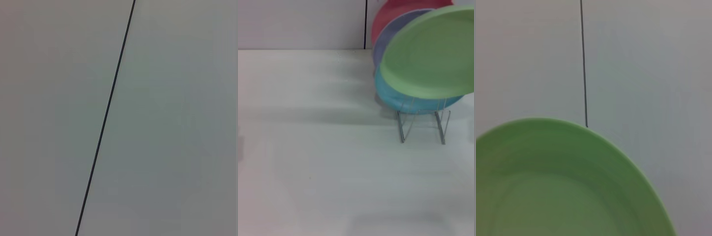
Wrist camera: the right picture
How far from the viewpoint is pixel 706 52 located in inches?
18.90

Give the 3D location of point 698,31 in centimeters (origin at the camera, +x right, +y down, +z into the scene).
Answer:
(17.3, -14.3, 49.1)

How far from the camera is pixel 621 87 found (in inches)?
20.83

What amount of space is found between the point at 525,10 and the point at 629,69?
26.7 cm

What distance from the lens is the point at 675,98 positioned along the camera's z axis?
0.492m

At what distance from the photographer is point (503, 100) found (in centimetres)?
59.9

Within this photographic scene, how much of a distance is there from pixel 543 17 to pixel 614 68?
0.638ft

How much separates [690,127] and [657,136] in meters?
0.054

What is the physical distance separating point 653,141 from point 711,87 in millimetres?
125

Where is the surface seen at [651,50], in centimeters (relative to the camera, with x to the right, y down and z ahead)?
(10.1, -11.9, 52.2)

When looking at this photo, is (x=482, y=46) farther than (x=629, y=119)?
Yes

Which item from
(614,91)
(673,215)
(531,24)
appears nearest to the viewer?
(673,215)

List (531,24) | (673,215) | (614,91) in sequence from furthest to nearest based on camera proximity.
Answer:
(531,24) > (614,91) > (673,215)

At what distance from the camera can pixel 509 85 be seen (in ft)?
1.975

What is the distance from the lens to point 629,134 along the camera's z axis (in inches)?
19.99

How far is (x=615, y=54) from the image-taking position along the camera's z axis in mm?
545

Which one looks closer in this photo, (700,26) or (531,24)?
(700,26)

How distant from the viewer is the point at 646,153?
492 millimetres

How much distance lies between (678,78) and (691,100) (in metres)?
0.043

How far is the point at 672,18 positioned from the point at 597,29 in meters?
0.137

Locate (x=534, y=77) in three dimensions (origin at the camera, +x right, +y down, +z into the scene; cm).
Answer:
(-11.6, -8.1, 59.0)

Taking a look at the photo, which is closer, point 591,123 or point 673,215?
point 673,215

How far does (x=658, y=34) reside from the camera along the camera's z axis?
1.704 feet
